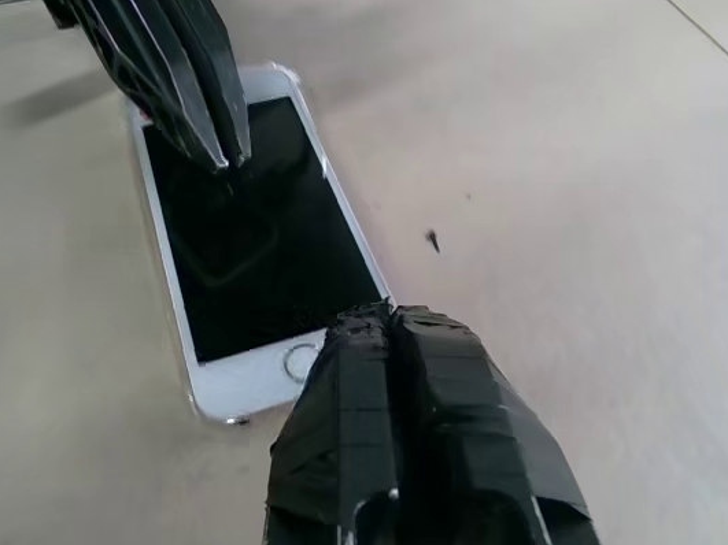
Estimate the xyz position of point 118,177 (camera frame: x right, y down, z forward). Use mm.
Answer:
(-76, -30, 163)

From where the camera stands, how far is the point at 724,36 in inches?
9.20

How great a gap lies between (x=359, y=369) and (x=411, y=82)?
148 millimetres

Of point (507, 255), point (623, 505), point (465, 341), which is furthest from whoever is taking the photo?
point (507, 255)

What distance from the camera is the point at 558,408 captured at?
0.142 meters

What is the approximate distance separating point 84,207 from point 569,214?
15.0 centimetres

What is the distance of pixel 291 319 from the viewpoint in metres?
0.147

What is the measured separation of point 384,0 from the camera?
21.4 cm

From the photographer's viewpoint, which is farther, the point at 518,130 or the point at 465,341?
the point at 518,130

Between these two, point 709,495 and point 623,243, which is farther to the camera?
point 623,243

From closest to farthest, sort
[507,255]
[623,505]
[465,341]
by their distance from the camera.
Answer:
[465,341] → [623,505] → [507,255]

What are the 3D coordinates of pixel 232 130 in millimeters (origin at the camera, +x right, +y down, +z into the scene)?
(-38, -41, 154)

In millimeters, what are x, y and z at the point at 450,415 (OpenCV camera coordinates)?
(10, 17, 64)

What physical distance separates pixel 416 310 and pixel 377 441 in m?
0.035

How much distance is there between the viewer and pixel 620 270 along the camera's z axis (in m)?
0.167

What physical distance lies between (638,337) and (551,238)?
0.037 m

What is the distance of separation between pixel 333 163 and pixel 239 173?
3.0 centimetres

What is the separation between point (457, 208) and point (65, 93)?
0.134 meters

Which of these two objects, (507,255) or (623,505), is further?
(507,255)

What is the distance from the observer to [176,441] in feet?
0.427

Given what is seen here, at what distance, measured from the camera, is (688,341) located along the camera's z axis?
15.7 centimetres

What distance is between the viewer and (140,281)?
0.495 ft

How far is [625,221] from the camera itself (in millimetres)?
177
